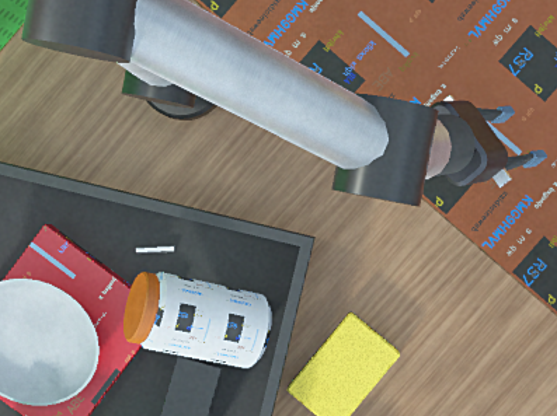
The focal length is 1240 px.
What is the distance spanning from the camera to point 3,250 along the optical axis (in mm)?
1405

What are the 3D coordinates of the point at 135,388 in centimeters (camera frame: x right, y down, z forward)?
(-16.1, 20.4, 139.6)

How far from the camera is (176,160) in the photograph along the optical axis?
1.397 metres

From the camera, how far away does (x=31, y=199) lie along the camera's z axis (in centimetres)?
140.3

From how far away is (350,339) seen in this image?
1.360 meters

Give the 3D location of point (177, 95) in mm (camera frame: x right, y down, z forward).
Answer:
(-98, -109, 1216)

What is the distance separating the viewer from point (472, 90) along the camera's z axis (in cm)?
222.3

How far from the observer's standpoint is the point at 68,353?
136.3 centimetres

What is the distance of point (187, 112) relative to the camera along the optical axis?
136.1cm

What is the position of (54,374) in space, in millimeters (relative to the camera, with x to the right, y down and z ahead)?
(-247, 184, 1368)

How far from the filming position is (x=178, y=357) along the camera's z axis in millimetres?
1333

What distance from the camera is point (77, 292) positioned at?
137.2 cm
